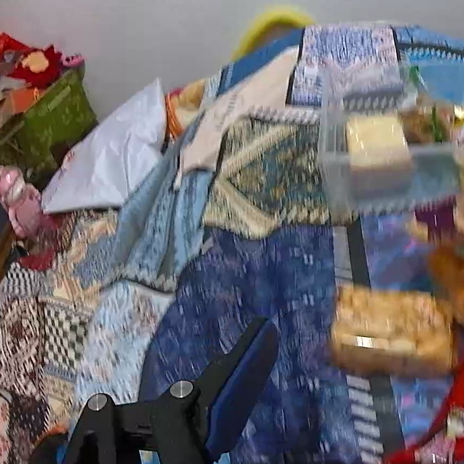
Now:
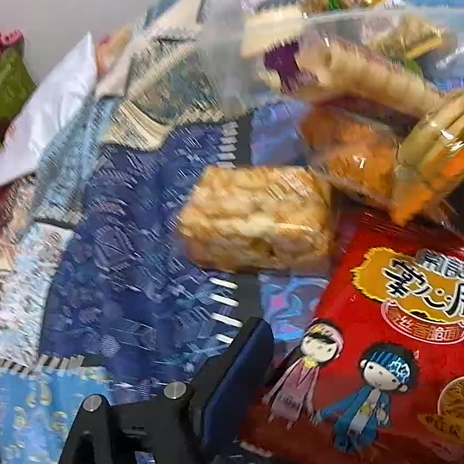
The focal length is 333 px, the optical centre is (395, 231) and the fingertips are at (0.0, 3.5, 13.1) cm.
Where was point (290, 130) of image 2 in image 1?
[401, 247]
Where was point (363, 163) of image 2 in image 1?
out of view
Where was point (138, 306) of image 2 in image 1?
[268, 392]
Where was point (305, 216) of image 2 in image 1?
[438, 341]
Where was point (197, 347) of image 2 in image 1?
[334, 430]
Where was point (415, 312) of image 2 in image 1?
out of view
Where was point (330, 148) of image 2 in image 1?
[458, 289]
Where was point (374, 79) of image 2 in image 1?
out of view
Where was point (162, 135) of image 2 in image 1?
[266, 225]
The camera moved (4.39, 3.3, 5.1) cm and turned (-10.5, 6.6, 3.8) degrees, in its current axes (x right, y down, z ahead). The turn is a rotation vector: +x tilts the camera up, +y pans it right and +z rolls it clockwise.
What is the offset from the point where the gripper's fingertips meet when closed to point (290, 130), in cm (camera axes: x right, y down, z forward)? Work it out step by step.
Same point in image 1: (401, 247)
Lens distortion: too large to triangulate
Depth by eye ≈ 21.2 cm
Right of the camera ≈ -7.2 cm
Down from the camera ≈ -6.9 cm
Offset = (right, down, depth) - fingertips = (-7.2, -6.9, 21.2) - (0.0, 3.5, 13.1) = (-7.2, -10.4, 8.1) cm
Would closing now pinch that exact spot? no
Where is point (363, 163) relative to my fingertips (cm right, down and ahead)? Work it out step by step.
Same point in image 1: out of view, so can't triangulate
Depth by eye ≈ 12.8 cm
Right of the camera = (x - centre x) · depth / focal length = (363 - 395) · 12.8 / 333 = -1.2 cm
Down from the camera = (y - centre y) · depth / focal length = (163 - 231) · 12.8 / 333 = -2.6 cm
Offset = (right, down, depth) - fingertips = (-1.2, -2.6, 12.8) - (0.0, 3.5, 13.1) = (-1.2, -6.1, -0.3) cm
Would closing now pinch that exact spot? no
